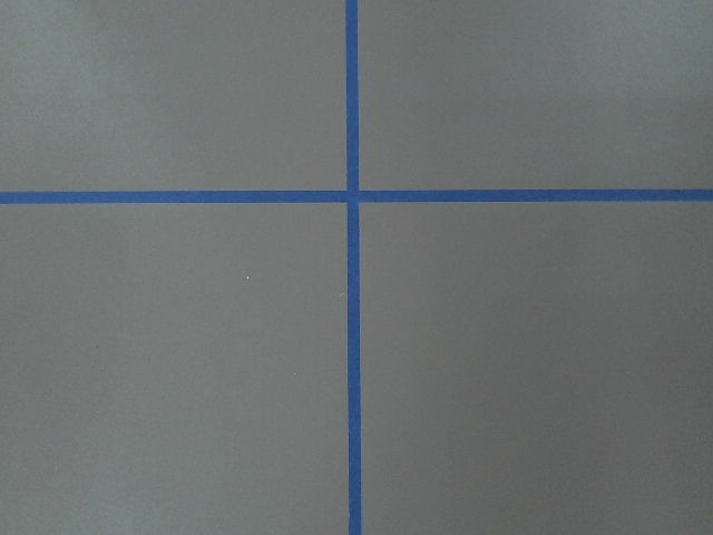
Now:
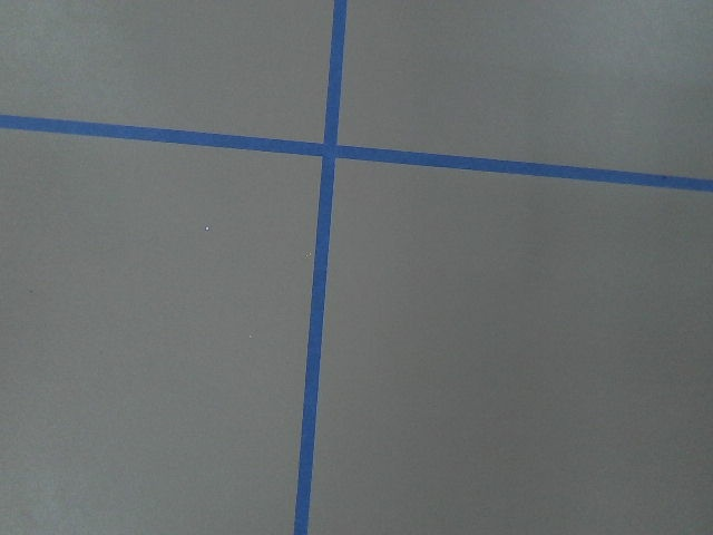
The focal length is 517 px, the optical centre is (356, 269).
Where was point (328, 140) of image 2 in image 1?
[350, 187]
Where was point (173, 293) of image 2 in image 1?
[221, 340]
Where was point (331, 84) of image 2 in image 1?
[349, 134]
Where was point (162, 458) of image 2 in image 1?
[222, 491]
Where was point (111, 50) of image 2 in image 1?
[150, 124]
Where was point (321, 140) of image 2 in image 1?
[344, 188]
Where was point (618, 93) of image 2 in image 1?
[625, 114]
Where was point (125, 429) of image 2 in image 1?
[188, 467]
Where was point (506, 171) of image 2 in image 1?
[521, 199]
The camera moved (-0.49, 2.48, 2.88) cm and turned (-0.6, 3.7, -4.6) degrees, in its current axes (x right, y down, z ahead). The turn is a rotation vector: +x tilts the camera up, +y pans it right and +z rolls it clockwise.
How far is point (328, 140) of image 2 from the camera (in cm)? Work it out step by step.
In image 1: (350, 187)
Lens distortion: small
Without the rotation = (350, 187) rotated by (0.6, -3.7, 4.6) degrees = (323, 180)
Parallax in y = 180 - 140 = 40 px
Pixels from centre = 180 - 269 = -89 px
Depth = (focal length · move down - pixels from centre · move ahead) / parallax = (517 · 2.48 - (-89) · 2.88) / 40 = (1282.16 - (-256.32)) / 40 = 1538.48 / 40 = 38.5 cm
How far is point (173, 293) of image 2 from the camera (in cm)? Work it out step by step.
In image 1: (221, 340)
Lens distortion: small
Without the rotation = (221, 340) rotated by (0.6, -3.7, 4.6) degrees = (180, 323)
Parallax in y = 323 - 293 = 30 px
Pixels from centre = 323 - 269 = 54 px
Depth = (focal length · move down - pixels from centre · move ahead) / parallax = (517 · 2.48 - 54 · 2.88) / 30 = (1282.16 - 155.52) / 30 = 1126.64 / 30 = 37.6 cm
